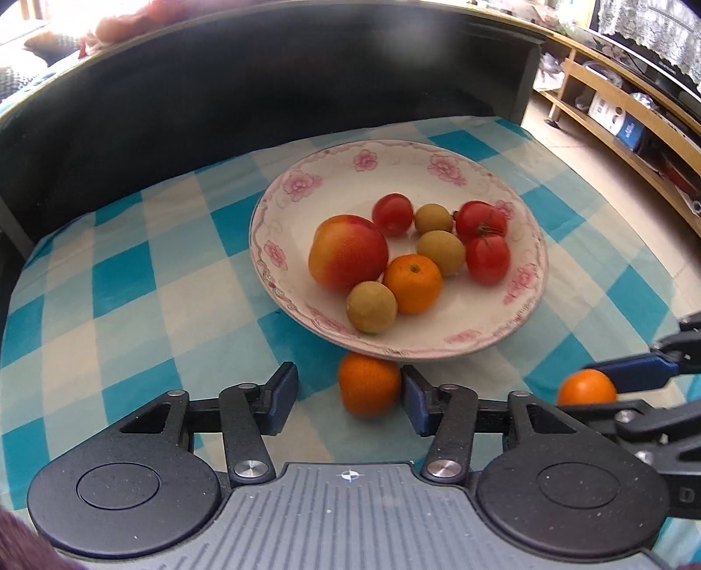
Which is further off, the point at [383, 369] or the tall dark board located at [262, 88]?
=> The farther one is the tall dark board located at [262, 88].
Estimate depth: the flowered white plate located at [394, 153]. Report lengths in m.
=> It's 0.240 metres away.
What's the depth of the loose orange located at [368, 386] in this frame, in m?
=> 0.138 metres from the camera.
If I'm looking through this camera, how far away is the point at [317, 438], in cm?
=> Close to 15.0 centimetres.
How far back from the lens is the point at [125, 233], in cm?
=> Close to 22.5 centimetres.
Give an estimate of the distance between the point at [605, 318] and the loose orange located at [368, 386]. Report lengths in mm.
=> Just about 184 millimetres.
